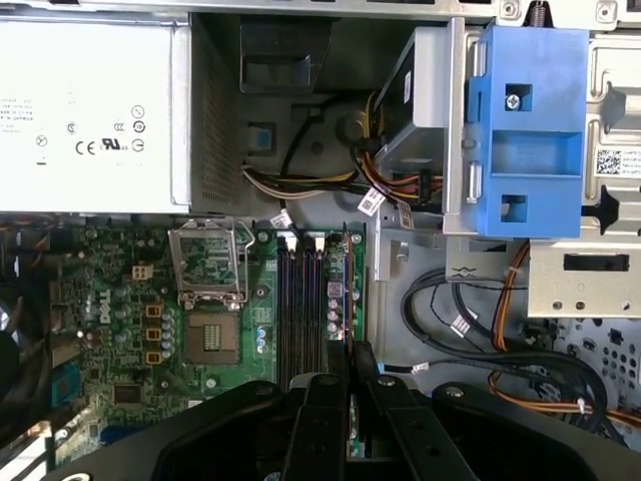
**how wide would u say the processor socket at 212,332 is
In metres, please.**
Somewhere near 0.042 m.

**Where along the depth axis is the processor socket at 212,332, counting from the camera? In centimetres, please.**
That's 31.1 cm.

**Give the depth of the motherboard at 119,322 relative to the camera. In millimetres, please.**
Somewhere near 309 mm.

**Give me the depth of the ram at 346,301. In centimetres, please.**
That's 30.7 cm.

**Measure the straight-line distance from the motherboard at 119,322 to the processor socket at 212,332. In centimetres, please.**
Best guess: 7.4 cm.

